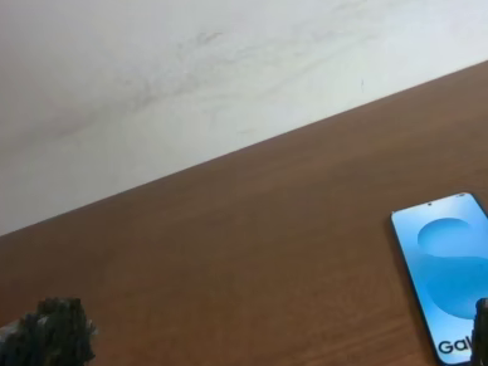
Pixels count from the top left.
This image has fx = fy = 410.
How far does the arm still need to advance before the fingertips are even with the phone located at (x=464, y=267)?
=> approximately 0.169 metres
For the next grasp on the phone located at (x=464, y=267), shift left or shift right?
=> right
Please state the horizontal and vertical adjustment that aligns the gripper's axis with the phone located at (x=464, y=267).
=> right: 0.130 metres / down: 0.116 metres
